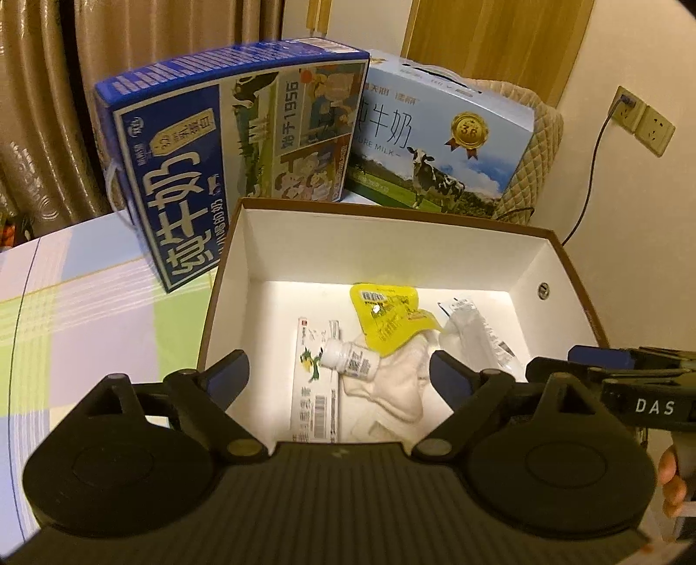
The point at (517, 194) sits 701 millimeters from the camera.
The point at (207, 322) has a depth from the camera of 200 millimeters.
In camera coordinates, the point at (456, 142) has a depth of 357 millimeters.
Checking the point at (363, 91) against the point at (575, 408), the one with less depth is the point at (575, 408).
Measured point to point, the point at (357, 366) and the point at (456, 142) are 287 millimeters apart.
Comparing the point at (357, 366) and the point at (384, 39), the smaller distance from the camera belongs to the point at (357, 366).
